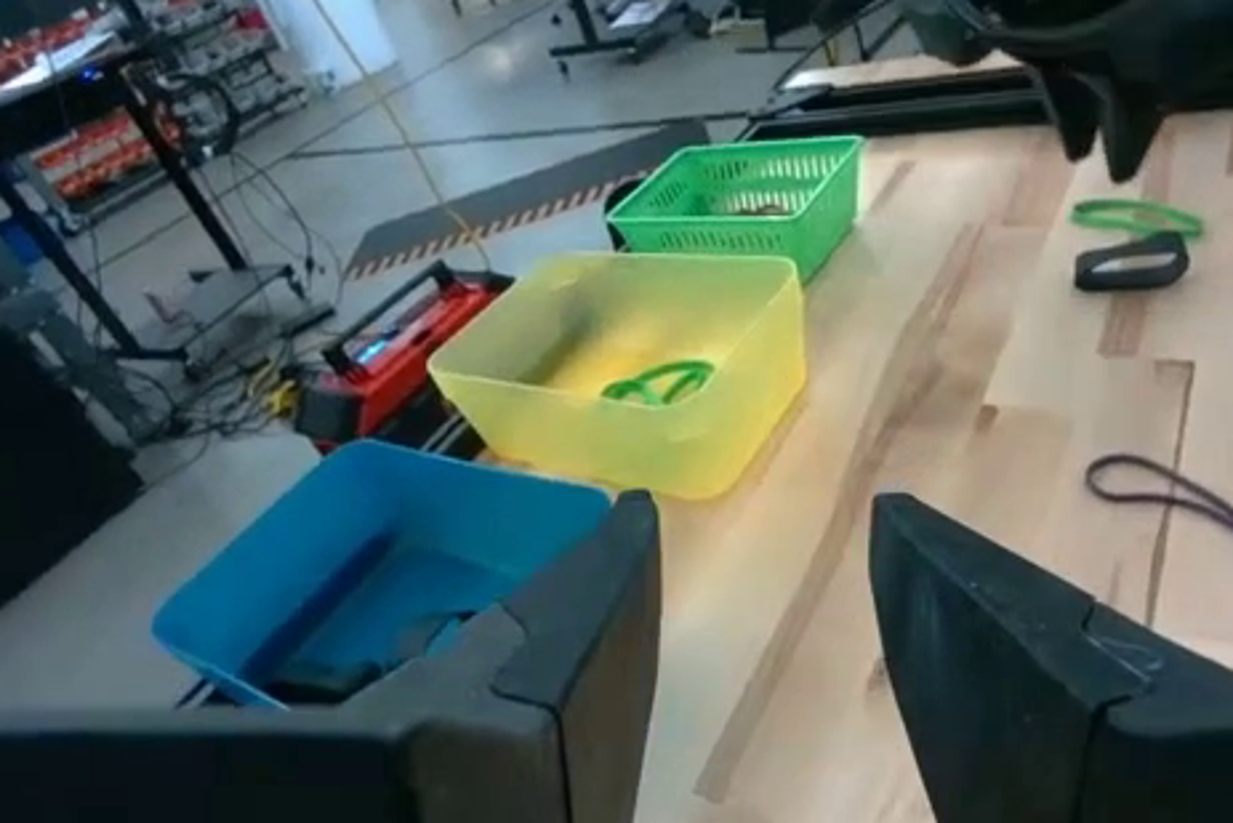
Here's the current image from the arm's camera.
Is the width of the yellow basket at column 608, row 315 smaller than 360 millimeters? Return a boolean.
true
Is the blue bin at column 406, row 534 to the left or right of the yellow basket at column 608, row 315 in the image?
left
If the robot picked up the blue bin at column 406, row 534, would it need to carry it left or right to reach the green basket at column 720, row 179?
right
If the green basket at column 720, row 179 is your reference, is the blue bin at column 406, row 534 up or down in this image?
down
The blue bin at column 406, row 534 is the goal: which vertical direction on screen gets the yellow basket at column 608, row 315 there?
down
